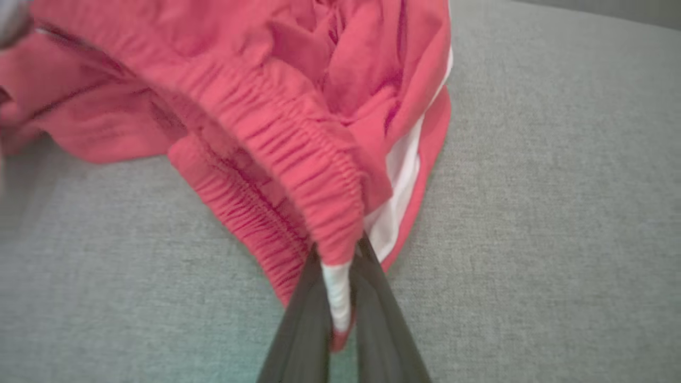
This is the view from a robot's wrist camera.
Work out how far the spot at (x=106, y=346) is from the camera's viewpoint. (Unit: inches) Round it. 4 inches.
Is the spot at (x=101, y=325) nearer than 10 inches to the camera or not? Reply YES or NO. YES.
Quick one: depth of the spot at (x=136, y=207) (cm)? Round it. 13 centimeters.
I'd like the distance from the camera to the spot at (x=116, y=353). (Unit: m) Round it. 0.11 meters.
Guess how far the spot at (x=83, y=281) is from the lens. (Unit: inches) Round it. 5 inches.
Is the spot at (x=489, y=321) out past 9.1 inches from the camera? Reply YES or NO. NO.
